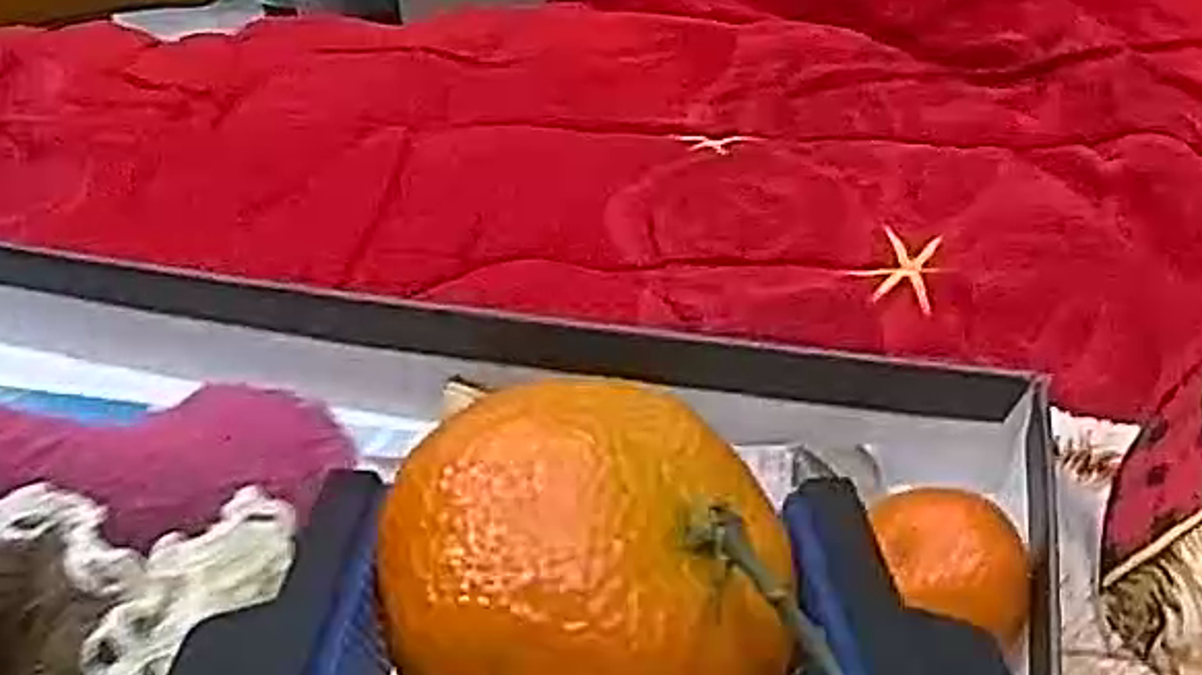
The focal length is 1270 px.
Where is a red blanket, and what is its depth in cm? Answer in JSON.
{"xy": [891, 116], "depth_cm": 36.6}
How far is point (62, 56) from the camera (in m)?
0.416
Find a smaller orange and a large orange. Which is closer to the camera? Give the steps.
Smaller orange: at (946, 545), depth ≈ 21.8 cm
Large orange: at (581, 620), depth ≈ 9.6 cm
Comparison: 9.6 < 21.8
Closer: large orange
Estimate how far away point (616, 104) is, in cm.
38.5
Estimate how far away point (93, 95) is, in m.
0.395
